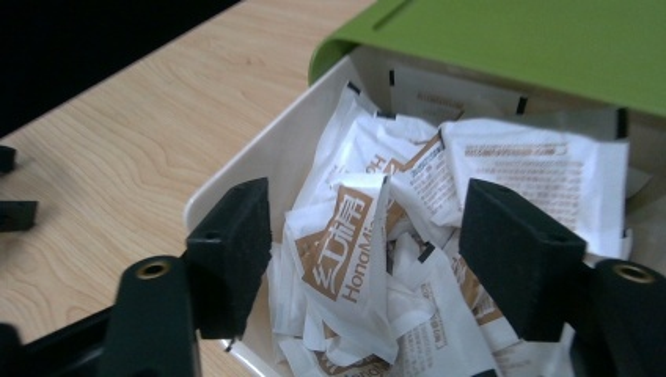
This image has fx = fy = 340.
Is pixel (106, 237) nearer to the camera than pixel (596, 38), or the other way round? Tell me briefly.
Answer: I'd say pixel (596, 38).
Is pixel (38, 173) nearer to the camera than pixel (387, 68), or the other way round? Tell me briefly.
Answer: I'd say pixel (387, 68).
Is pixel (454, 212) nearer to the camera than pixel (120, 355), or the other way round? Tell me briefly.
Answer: I'd say pixel (120, 355).
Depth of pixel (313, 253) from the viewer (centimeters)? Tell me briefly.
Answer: Maybe 13.4 centimeters.
